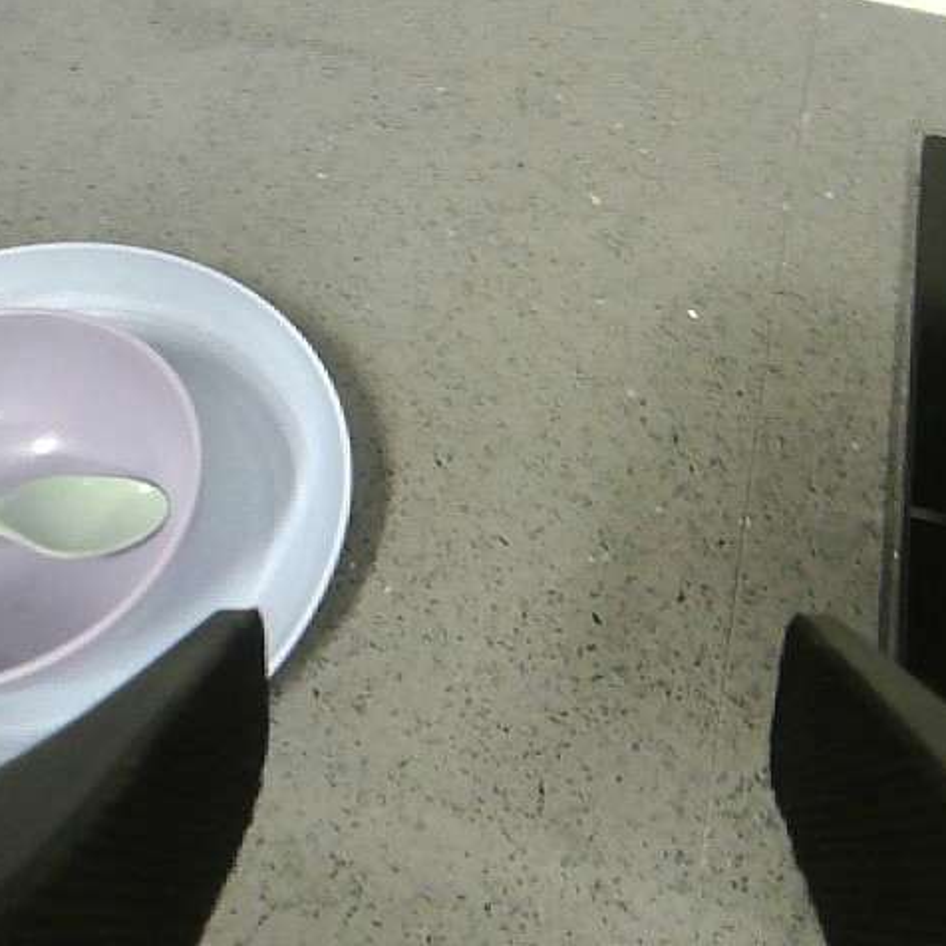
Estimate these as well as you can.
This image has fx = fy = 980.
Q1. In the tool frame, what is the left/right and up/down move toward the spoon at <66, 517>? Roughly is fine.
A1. left: 16 cm, down: 8 cm

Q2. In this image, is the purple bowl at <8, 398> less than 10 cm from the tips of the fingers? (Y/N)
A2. N

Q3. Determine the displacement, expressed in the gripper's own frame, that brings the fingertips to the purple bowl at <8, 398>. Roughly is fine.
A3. left: 19 cm, down: 5 cm, forward: 24 cm

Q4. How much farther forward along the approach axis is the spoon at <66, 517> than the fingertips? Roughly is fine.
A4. around 21 cm

